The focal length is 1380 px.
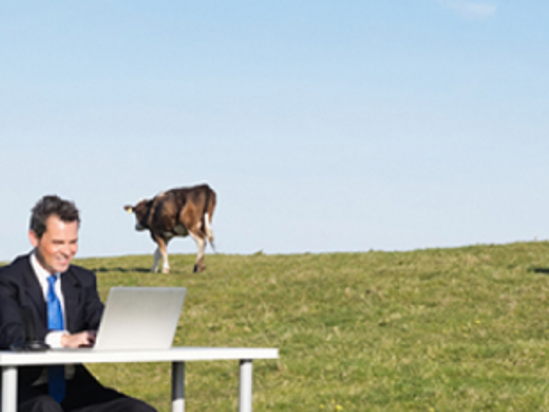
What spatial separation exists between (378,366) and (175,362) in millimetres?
9121

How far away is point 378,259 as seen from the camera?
33.7 m

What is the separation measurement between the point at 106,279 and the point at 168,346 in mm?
26112

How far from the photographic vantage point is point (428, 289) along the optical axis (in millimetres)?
26006

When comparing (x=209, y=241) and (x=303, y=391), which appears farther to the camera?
(x=209, y=241)

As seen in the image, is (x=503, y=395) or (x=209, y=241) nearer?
(x=503, y=395)

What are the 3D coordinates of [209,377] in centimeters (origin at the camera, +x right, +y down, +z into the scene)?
(-82, 221, 1829)

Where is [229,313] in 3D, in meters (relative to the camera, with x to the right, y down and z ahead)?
(-0.79, 1.93, 25.44)

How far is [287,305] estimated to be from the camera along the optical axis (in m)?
25.8

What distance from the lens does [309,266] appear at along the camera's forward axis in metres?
33.2

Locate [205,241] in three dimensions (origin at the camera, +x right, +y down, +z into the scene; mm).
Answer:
(-1819, 959, 38049)

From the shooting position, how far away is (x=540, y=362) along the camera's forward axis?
58.0 feet

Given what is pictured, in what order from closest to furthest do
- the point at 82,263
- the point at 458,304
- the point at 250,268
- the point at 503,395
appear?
the point at 503,395
the point at 458,304
the point at 250,268
the point at 82,263

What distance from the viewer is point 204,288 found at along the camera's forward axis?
29800 mm

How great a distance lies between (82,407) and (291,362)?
9782 millimetres

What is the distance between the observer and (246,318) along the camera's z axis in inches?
965

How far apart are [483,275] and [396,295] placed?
106 inches

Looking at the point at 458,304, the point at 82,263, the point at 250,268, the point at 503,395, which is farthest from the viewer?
the point at 82,263

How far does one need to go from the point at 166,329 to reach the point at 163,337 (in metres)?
0.06

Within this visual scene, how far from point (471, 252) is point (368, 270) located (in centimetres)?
470

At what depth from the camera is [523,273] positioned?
2746 cm

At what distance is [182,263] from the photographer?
1544 inches
